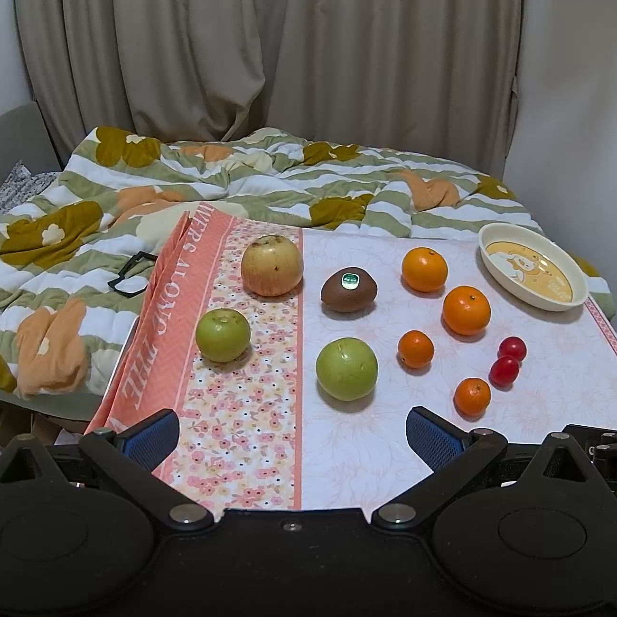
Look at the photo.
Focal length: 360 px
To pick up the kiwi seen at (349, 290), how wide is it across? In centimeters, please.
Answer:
5.8 centimeters
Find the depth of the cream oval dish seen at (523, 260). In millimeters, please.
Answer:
490 millimeters
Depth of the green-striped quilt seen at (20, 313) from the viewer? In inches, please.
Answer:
26.0 inches
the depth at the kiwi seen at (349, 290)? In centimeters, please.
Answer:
37.7 centimeters
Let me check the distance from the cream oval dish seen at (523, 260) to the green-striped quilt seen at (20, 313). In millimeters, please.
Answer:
1049 millimeters
